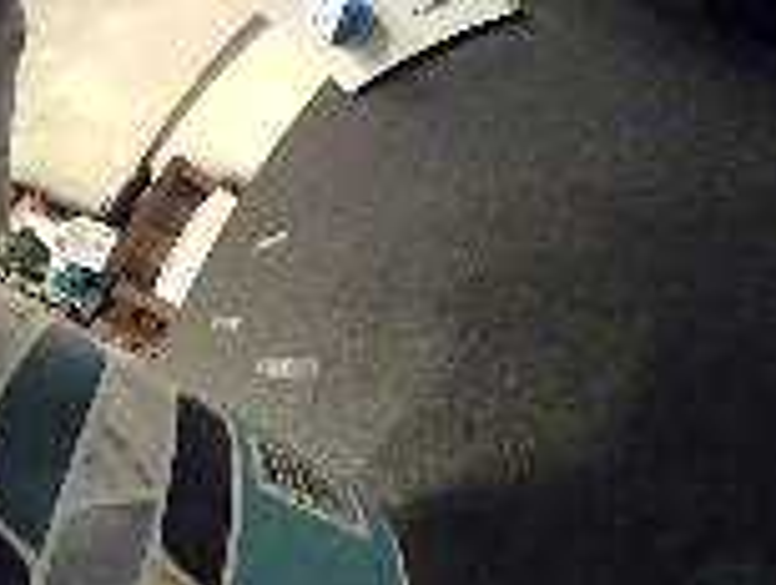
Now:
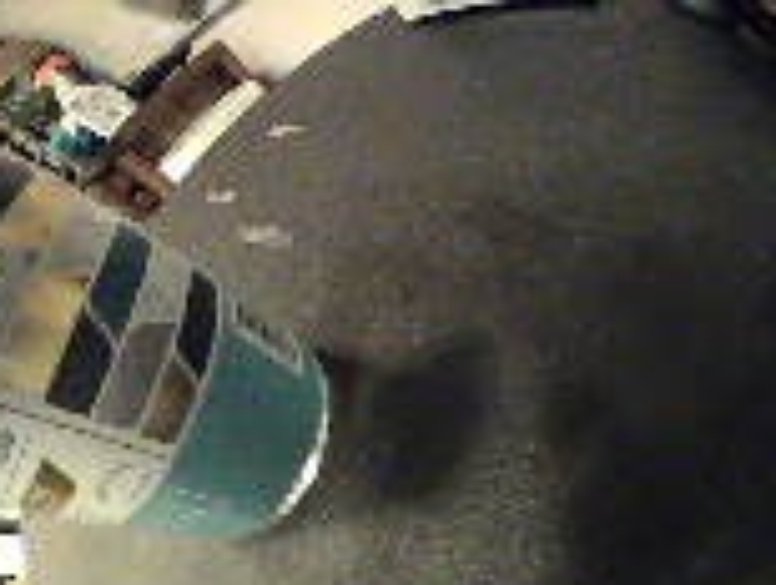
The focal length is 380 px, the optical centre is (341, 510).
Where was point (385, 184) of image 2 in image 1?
[390, 282]
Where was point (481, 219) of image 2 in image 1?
[504, 304]
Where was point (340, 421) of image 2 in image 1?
[411, 562]
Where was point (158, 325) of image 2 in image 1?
moved
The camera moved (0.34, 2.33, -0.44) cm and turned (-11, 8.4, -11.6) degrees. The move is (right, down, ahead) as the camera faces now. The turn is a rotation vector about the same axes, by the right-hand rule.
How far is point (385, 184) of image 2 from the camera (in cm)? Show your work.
Same point in image 1: (390, 282)
Lens distortion: too large to triangulate
Depth by eye: about 12.9 cm
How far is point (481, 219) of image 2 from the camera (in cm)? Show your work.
Same point in image 1: (504, 304)
Lens distortion: too large to triangulate
Depth by eye: about 10.1 cm
